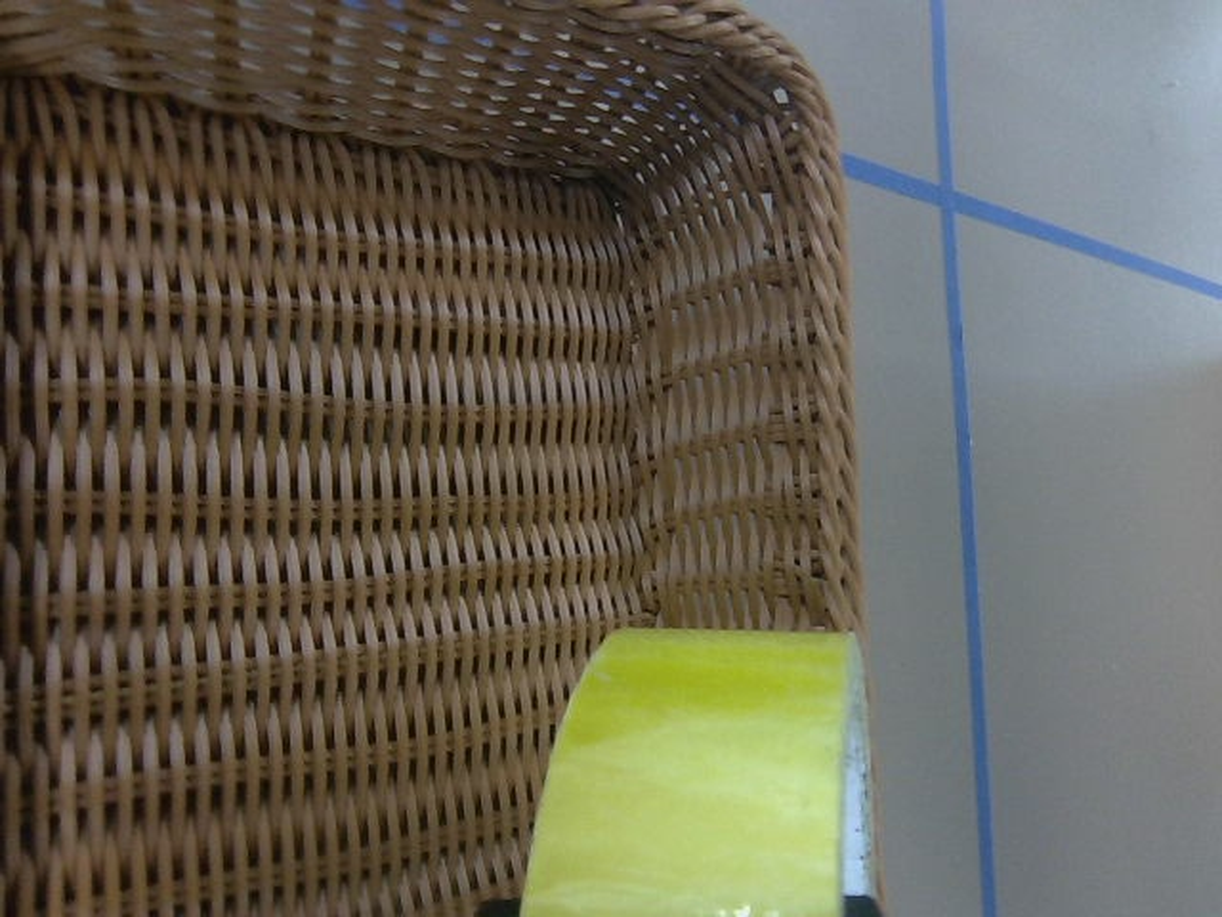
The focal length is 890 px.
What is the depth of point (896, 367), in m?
0.383
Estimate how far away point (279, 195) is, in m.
0.224
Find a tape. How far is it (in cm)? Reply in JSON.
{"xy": [711, 753], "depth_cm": 12.7}
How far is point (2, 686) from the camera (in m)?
0.184
